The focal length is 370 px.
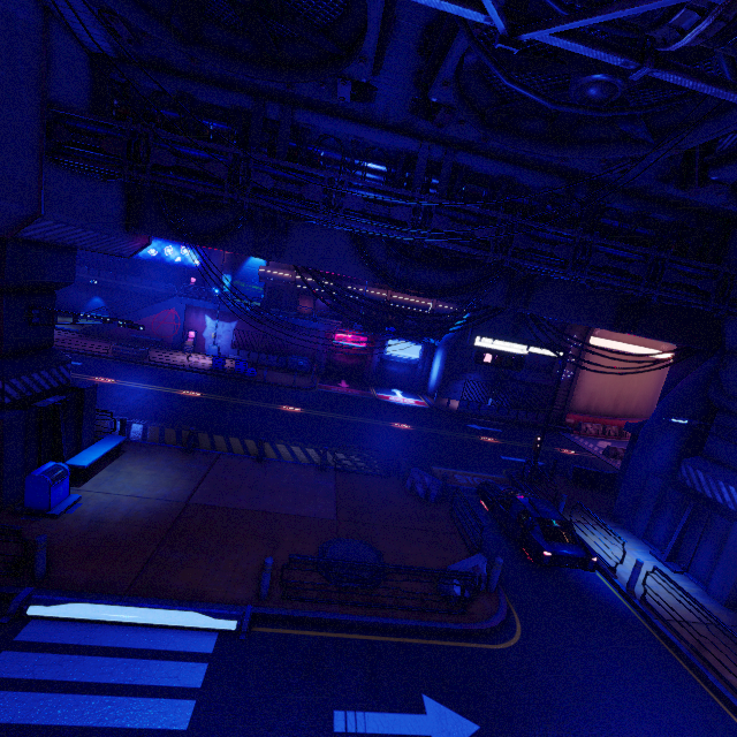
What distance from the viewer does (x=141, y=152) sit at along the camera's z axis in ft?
31.1

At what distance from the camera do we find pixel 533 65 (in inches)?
238

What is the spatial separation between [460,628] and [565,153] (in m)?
11.6

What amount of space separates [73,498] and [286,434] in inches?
383

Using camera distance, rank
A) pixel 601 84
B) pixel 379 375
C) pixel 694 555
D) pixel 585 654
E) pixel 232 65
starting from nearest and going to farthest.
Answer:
pixel 601 84 < pixel 232 65 < pixel 585 654 < pixel 694 555 < pixel 379 375

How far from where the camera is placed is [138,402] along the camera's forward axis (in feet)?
66.0

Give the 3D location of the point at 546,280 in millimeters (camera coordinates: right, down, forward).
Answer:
(7235, -3582, 14984)

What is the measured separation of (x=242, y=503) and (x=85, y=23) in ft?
45.0

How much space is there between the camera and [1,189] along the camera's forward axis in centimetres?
869

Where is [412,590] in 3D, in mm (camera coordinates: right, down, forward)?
(1243, 6213, 10328)

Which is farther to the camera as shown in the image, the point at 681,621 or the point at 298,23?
the point at 681,621

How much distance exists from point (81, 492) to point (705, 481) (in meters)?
22.1

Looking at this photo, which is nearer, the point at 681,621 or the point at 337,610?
the point at 337,610

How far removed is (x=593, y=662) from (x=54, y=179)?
18.6 meters

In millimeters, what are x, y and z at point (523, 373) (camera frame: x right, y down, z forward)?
(13351, 447, 31766)

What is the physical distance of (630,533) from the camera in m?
16.0

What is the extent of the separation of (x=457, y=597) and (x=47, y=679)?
8.72m

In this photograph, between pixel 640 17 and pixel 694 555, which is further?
pixel 694 555

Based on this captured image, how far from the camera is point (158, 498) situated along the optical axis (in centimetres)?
1211

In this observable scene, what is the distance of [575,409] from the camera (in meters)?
34.1

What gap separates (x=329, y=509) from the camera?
13375mm

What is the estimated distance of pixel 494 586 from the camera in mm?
10766

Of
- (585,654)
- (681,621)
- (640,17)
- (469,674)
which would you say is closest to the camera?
(640,17)
